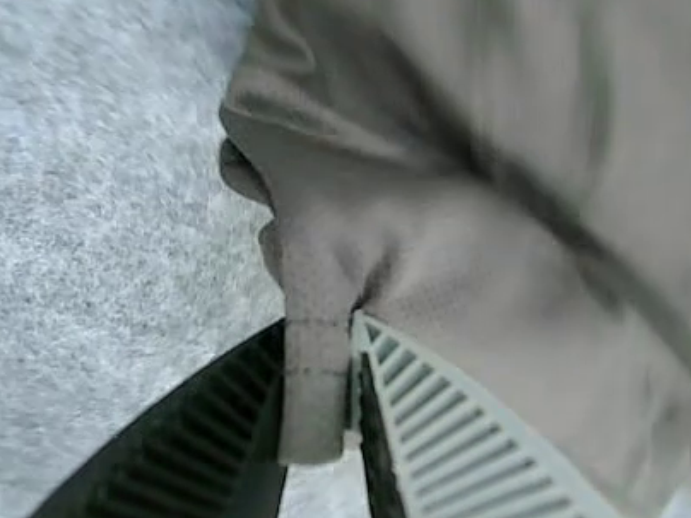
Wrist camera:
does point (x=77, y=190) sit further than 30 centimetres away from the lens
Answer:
No
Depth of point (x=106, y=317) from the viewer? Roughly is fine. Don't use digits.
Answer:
Twenty-one centimetres
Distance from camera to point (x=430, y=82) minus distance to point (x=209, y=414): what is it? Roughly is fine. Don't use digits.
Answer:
Six centimetres
